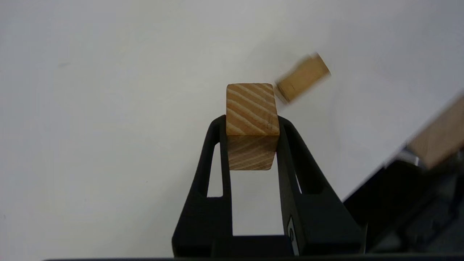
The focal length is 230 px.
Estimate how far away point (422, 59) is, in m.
0.332
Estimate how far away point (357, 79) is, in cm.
33.0
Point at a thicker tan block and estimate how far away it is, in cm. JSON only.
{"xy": [252, 120], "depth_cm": 11.3}
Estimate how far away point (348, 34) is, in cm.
32.0
